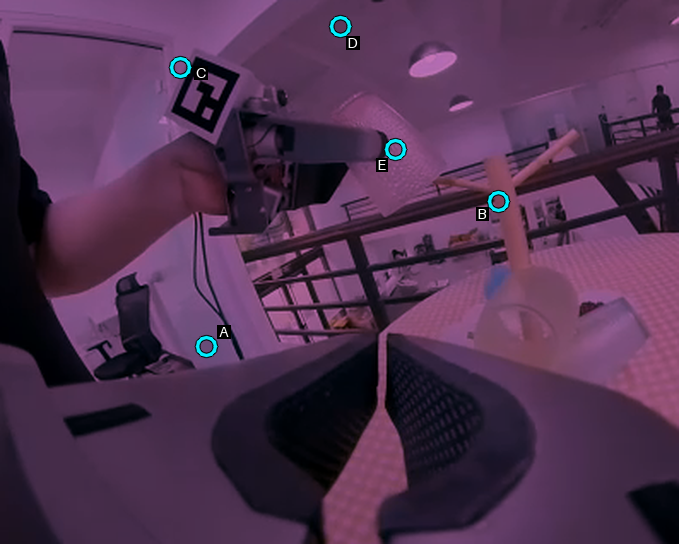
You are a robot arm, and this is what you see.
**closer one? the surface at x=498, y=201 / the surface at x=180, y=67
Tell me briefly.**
The surface at x=498, y=201 is nearer.

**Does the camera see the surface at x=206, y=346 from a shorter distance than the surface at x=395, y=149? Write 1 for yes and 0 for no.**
0

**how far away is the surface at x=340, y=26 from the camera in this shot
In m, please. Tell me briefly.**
Around 2.62m.

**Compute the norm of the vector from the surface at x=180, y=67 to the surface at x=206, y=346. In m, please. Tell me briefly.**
My estimate is 1.90m.

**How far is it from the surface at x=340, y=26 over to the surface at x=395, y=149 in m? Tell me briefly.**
approx 4.08m

